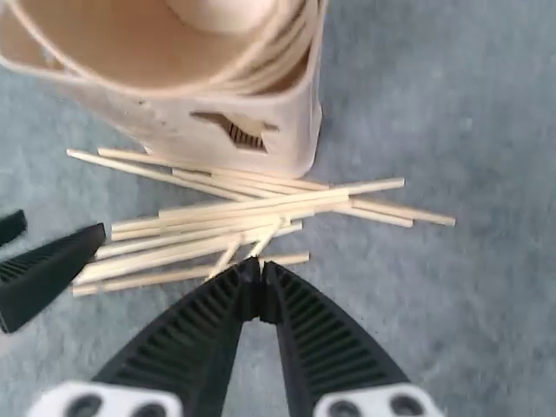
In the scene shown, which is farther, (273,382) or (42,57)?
(273,382)

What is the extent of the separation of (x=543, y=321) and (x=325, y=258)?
0.542ft

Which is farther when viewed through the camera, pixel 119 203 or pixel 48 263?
pixel 119 203

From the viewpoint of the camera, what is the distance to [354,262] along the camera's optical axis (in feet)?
1.001

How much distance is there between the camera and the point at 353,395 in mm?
75

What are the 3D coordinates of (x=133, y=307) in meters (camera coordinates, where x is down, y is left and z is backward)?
(0.079, 0.122, -0.313)

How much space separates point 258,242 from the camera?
31.0 cm

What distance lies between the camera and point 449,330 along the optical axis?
0.293 meters

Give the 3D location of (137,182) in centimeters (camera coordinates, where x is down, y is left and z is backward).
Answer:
(-2.2, 12.5, -32.9)

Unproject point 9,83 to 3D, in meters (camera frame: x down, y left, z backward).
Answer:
(-0.114, 0.253, -0.357)

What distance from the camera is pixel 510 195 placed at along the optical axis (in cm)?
30.3

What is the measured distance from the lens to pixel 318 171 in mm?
318

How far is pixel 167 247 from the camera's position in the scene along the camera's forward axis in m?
0.315

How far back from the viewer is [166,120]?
0.724 ft

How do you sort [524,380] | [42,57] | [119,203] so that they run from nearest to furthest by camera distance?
[42,57], [524,380], [119,203]

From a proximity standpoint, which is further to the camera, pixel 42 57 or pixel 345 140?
pixel 345 140

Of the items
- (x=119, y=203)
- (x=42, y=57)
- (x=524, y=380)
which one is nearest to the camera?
(x=42, y=57)

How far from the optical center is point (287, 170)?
0.302m

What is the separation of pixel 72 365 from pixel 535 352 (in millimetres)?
353

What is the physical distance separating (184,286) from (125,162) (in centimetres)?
11.6

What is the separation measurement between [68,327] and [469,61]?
0.390 m

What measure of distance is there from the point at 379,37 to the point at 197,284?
25.4 cm

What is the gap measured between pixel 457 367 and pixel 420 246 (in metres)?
0.091
